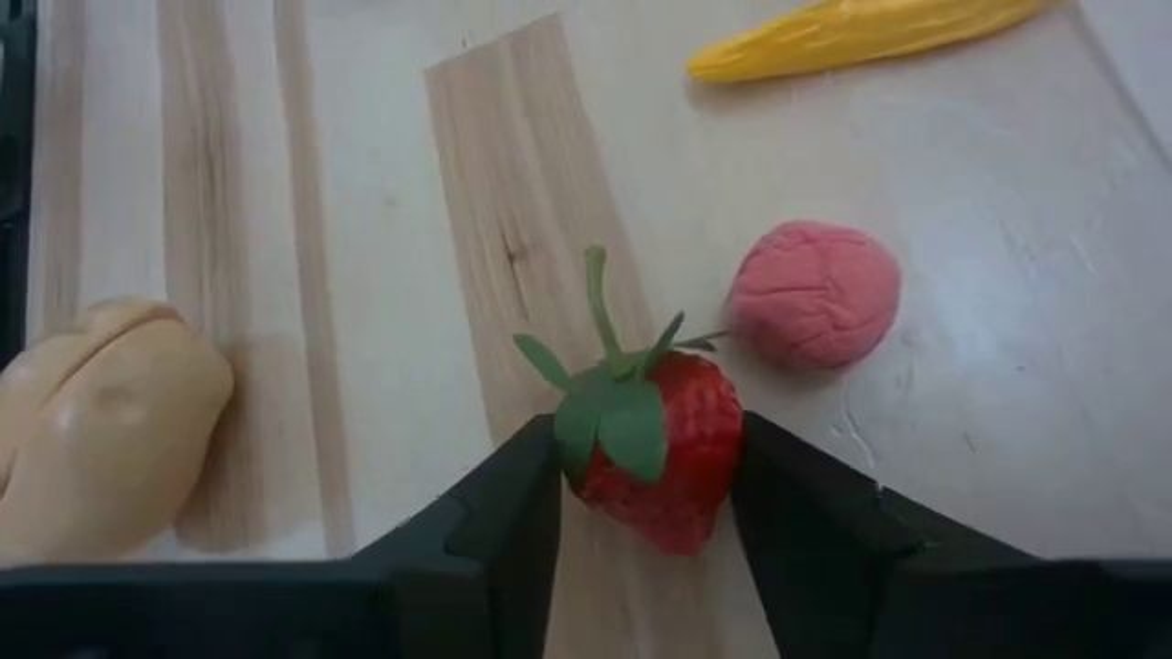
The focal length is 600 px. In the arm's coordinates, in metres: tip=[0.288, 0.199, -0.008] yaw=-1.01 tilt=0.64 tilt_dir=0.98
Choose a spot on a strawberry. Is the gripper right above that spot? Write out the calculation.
Strawberry: at (652, 445)
Where the gripper would land: (646, 434)
Error right in the picture ≈ 0.005 m
Error up in the picture ≈ -0.003 m
Picture right, in the arm's axes = (cos(yaw), sin(yaw)) = (cos(-1.01), sin(-1.01)) = (0.532, -0.847)
Picture up, in the arm's axes = (-sin(yaw), cos(yaw)) = (0.847, 0.532)
Move = error right × picture right + error up × picture up = 0.005 × (0.532, -0.847) + (-0.003) × (0.847, 0.532) = (0.000, -0.006) m
Target = tip + move = (0.288, 0.199) + (0.000, -0.006) = (0.288, 0.193) m
Length of the move = √(0.000² + (-0.006)²) = 0.006 m
Lined up (within 0.02 m)? 0.006 < 0.02, so yes
